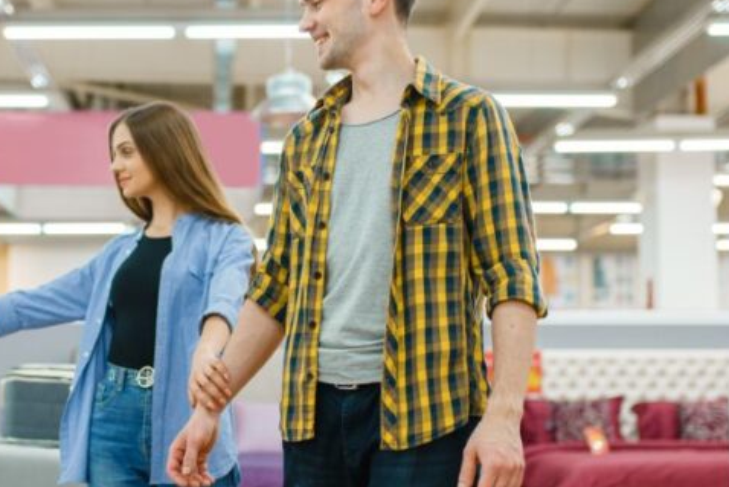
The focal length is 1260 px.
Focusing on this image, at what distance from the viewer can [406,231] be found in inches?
69.3

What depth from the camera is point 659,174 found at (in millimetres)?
14214

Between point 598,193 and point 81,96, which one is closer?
point 81,96

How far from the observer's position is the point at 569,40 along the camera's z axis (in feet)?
45.8

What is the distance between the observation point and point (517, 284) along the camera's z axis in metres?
1.71

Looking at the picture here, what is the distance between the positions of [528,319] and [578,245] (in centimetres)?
2215

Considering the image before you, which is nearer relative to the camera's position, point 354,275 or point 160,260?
point 354,275

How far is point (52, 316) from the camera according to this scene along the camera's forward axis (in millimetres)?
2551

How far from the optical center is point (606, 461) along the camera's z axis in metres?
6.18

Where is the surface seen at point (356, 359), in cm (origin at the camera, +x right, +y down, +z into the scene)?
(-1, 16, 177)

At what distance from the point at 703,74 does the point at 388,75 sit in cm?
1177

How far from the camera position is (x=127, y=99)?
15.0 metres

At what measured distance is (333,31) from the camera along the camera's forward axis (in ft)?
6.12

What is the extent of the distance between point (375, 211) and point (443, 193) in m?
0.10

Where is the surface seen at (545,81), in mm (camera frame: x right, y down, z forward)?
(1869, -1689, 13705)

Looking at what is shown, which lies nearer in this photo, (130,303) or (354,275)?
(354,275)

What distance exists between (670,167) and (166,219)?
1238cm

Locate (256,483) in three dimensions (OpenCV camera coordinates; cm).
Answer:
(-48, 108, 565)

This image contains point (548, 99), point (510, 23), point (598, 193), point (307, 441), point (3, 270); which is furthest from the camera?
point (3, 270)

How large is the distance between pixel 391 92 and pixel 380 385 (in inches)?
17.3

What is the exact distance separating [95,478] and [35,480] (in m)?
0.42

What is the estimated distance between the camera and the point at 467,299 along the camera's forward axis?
5.85 feet

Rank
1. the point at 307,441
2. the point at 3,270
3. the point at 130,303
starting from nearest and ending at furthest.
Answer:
the point at 307,441, the point at 130,303, the point at 3,270
